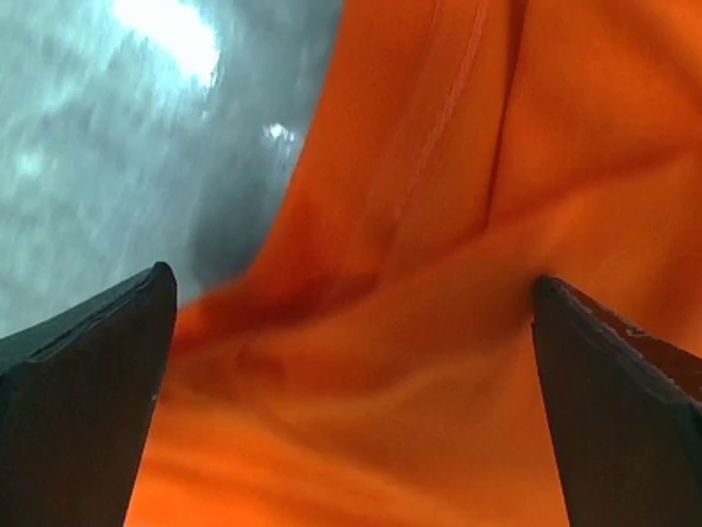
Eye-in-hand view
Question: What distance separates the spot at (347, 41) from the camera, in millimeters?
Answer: 136 mm

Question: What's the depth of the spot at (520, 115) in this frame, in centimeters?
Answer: 13.5 cm

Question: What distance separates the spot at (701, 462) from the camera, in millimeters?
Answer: 72 mm

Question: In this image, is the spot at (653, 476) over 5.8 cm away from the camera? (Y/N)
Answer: Y

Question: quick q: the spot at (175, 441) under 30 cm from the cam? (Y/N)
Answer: Y

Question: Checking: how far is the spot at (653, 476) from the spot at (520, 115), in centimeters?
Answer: 7.4 cm

